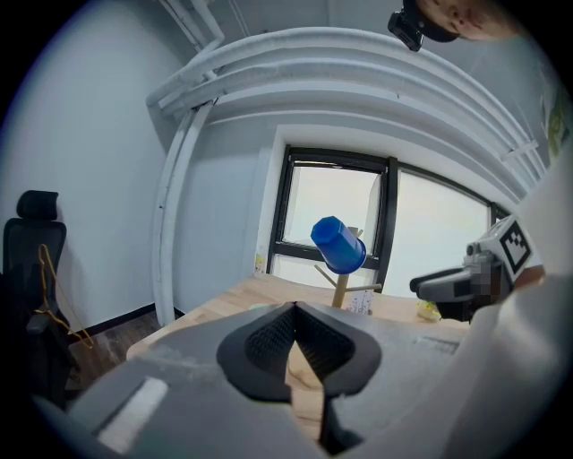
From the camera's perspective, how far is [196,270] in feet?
3.126

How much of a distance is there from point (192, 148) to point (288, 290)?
118.2cm

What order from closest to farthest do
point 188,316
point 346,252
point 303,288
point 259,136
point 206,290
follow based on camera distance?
point 346,252 < point 188,316 < point 303,288 < point 259,136 < point 206,290

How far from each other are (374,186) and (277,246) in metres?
0.970

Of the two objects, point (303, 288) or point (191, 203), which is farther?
point (191, 203)

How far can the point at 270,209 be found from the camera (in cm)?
98.3

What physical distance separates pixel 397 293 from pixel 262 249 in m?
1.186

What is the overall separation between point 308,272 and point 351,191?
2.513ft

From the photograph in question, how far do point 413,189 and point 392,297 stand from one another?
93.5cm

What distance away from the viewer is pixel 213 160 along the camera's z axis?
36.58 inches

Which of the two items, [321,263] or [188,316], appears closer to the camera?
[188,316]

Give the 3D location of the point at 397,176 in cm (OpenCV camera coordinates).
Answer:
(87.1, -46.0, 88.1)

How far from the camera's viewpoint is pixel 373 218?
1.011 metres

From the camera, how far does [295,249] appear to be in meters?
1.072

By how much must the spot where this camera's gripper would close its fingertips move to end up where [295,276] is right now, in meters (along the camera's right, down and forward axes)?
(0.036, 0.323, 1.010)

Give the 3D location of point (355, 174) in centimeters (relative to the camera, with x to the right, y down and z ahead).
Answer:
(56.2, -49.6, 103.0)

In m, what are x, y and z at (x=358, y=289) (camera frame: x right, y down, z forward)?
(0.130, 0.107, 0.229)

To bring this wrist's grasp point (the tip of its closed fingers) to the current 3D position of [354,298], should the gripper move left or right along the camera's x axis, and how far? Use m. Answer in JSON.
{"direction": "right", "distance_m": 0.227}

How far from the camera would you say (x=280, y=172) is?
106.0cm

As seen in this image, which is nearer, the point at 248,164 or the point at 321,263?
the point at 248,164

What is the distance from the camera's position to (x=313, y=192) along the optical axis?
111.0 centimetres

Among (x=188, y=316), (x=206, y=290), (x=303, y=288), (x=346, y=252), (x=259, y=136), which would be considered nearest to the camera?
(x=346, y=252)

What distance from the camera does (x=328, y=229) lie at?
0.574 feet

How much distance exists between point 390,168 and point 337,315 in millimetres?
1271

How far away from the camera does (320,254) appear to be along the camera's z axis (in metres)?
1.039

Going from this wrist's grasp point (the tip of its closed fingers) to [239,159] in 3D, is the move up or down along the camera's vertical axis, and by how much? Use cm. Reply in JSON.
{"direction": "up", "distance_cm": 58.9}

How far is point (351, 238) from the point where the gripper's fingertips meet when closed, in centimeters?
11.0
